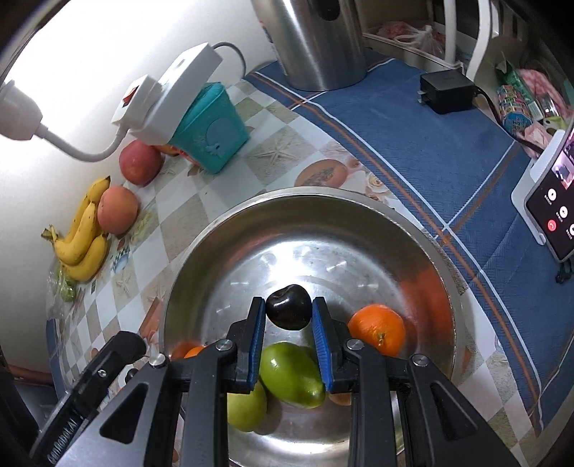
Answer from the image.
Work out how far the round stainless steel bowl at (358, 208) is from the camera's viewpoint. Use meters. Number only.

0.139

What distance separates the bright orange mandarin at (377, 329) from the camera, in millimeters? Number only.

111

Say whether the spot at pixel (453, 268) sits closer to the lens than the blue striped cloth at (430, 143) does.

Yes

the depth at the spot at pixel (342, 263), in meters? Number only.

0.161

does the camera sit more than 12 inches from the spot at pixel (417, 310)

No

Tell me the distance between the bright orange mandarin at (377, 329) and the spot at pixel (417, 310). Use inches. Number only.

1.6

